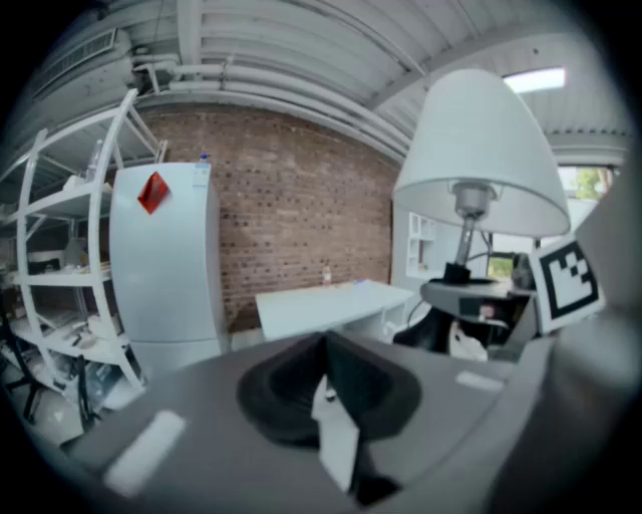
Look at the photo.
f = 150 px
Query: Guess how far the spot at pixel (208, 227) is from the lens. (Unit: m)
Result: The camera is 0.623 m from the spot at pixel (208, 227).
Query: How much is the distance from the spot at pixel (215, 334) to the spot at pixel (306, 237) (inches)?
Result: About 42.2 in.
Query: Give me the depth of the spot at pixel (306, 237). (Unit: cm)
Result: Looks like 143.0 cm.
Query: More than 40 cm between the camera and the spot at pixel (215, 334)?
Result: Yes.
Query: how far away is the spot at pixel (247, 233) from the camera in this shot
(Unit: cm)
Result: Roughly 117.6 cm.
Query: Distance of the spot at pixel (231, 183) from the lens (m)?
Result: About 1.067 m.
